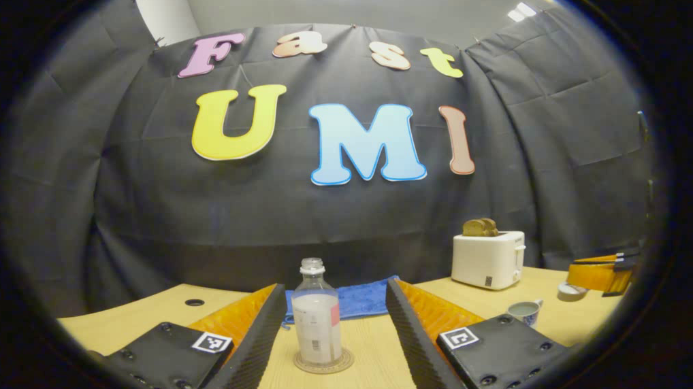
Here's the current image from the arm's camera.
[request] What distance separates the spot at pixel 332,255 from the spot at pixel 380,311?
(A) 23.8cm
(B) 84.5cm
(C) 44.8cm
(D) 159.2cm
[reply] A
[request] Find the depth of the spot at pixel 363,322.
(A) 9.2cm
(B) 15.1cm
(C) 40.8cm
(D) 24.8cm
[reply] C
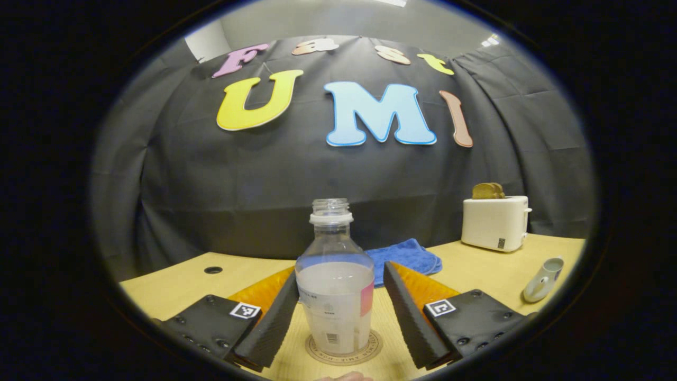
[request] What distance separates the spot at pixel 359,97 from the spot at pixel 285,314?
(A) 64.0cm
(B) 112.4cm
(C) 346.9cm
(D) 197.5cm
[reply] A
[request] Find the depth of the spot at pixel 446,244.
(A) 85.5cm
(B) 48.7cm
(C) 263.4cm
(D) 150.1cm
[reply] B
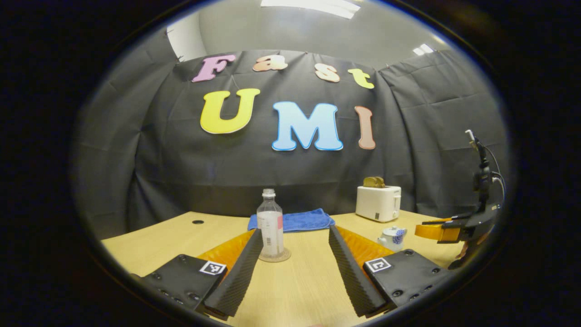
[request] What distance separates the spot at pixel 203,172 from the spot at pixel 243,186?
(A) 48.6cm
(B) 23.8cm
[reply] B
[request] Find the depth of the spot at pixel 203,172.
(A) 65.5cm
(B) 33.4cm
(C) 128.5cm
(D) 17.0cm
[reply] A
